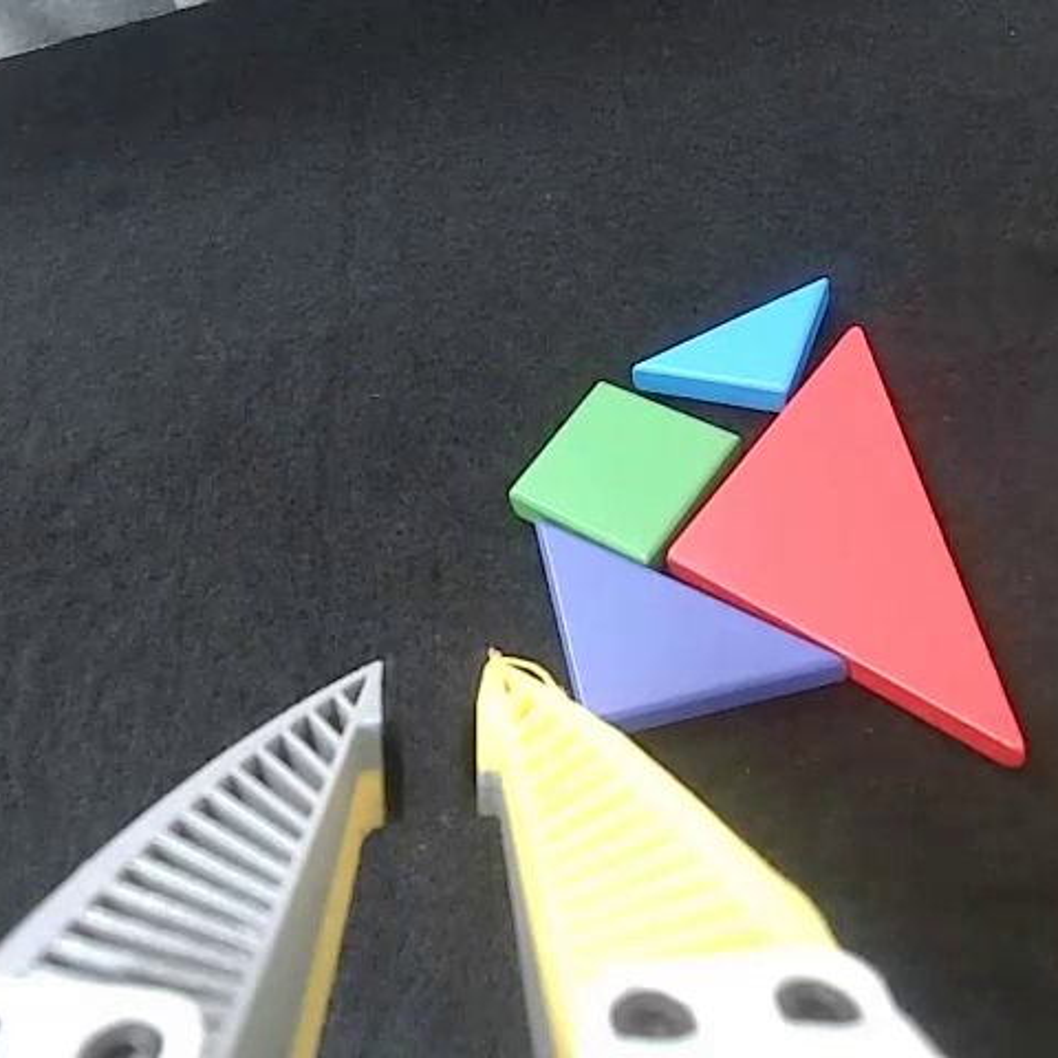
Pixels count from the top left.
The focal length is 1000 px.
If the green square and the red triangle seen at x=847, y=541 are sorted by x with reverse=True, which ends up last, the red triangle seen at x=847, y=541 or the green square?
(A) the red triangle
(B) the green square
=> (B)
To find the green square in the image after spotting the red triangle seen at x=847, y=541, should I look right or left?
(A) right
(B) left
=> (B)
